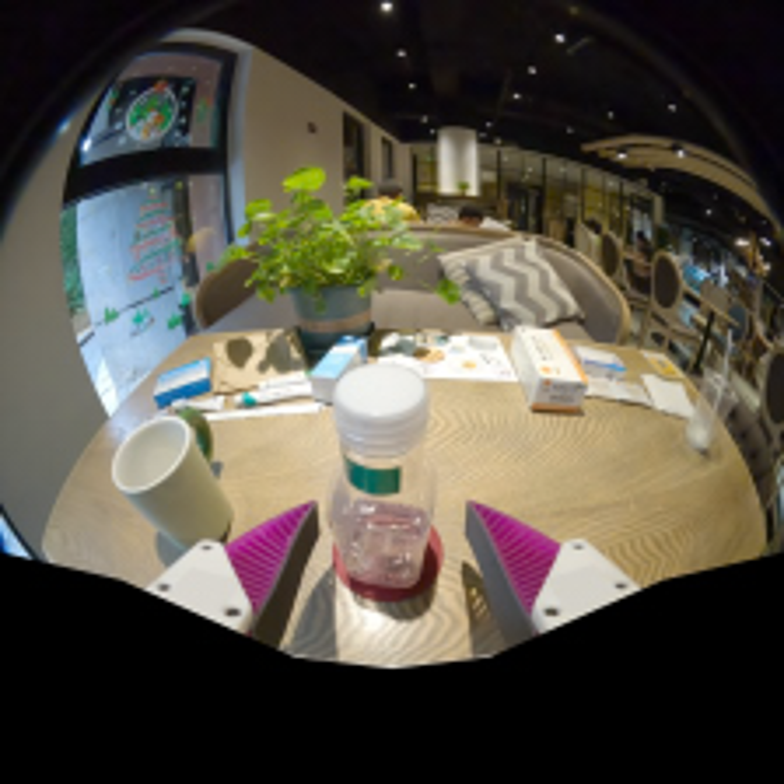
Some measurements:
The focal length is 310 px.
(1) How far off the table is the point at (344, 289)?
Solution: It's 11.1 centimetres up.
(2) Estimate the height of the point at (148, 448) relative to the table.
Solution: It's 8.0 centimetres up.
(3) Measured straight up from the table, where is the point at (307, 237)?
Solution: Its height is 19.1 centimetres.
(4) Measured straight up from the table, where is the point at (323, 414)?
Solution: Its height is 0.0 centimetres.
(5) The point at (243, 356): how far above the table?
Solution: It's 2.9 centimetres up.
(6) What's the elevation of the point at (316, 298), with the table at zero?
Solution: It's 10.3 centimetres up.
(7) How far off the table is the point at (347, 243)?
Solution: Its height is 17.9 centimetres.
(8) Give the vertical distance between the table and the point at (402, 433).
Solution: Its height is 15.5 centimetres.
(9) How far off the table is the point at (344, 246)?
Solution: It's 17.5 centimetres up.
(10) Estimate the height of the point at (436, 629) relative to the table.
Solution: Its height is 0.0 centimetres.
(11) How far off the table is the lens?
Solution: It's 23.6 centimetres up.
